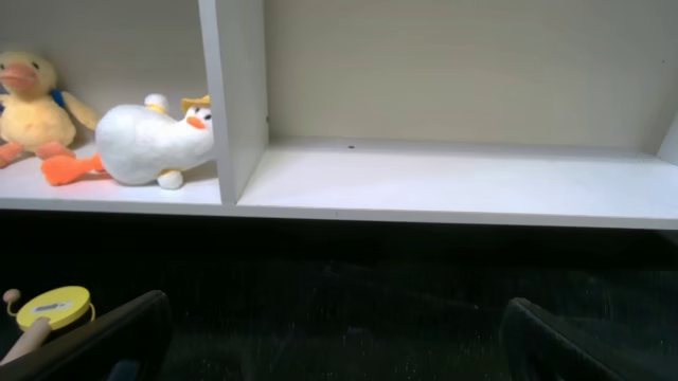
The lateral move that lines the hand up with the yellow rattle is 0.253 meters to the left.
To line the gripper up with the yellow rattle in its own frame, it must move 0.156 meters down.
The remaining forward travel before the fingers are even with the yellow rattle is 0.136 meters.
